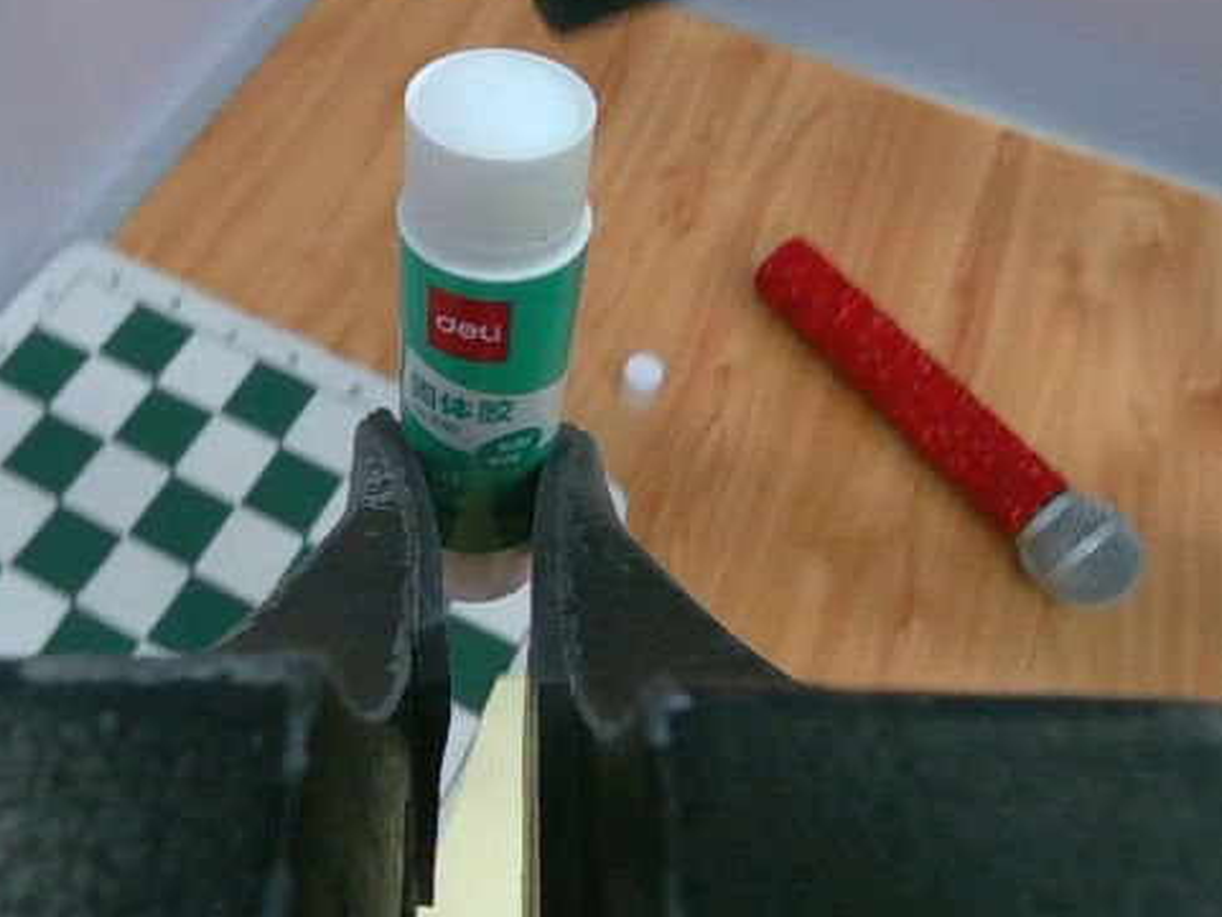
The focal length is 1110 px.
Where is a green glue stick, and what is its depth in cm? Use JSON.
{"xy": [497, 105], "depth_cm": 9.9}
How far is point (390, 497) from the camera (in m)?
0.111
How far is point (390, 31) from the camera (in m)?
0.718
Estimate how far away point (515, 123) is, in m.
0.098
